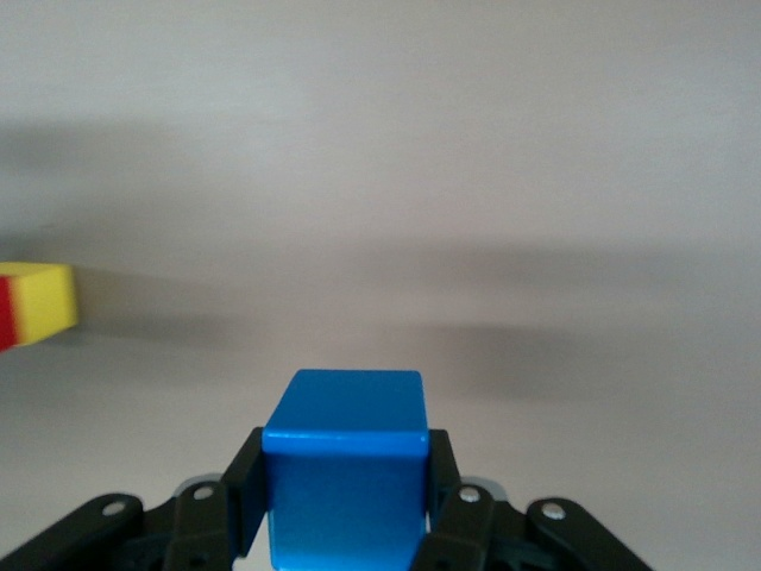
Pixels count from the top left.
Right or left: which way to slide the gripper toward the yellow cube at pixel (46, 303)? Left
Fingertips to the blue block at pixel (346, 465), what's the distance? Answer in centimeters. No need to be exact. Around 3 cm
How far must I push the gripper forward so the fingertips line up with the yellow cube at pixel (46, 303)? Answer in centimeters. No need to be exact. Around 18 cm
